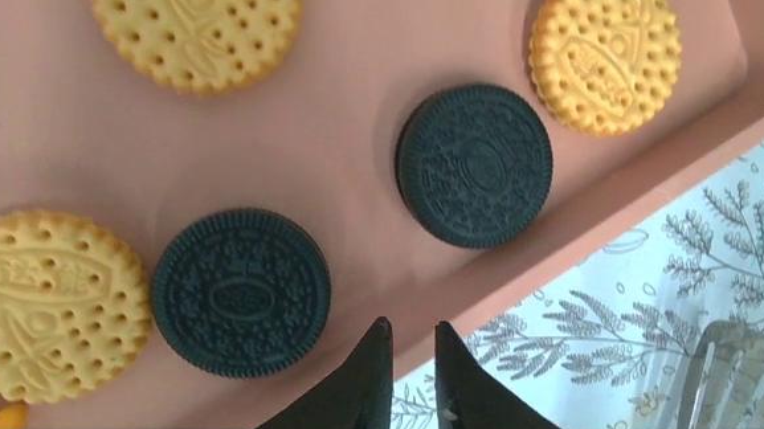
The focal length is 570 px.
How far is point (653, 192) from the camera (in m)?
0.179
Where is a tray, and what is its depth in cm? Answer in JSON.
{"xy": [389, 43], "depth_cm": 16.2}
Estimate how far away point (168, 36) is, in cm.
14.3
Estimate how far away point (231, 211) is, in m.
0.152
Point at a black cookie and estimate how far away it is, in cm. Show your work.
Pixel: (241, 291)
Endpoints: (152, 293), (330, 293)
Span in the image = 330 - 152 = 178 px
True span: about 4.7 cm
Depth = focal length * true span / span in the image = 570 * 4.7 / 178 = 15.1 cm
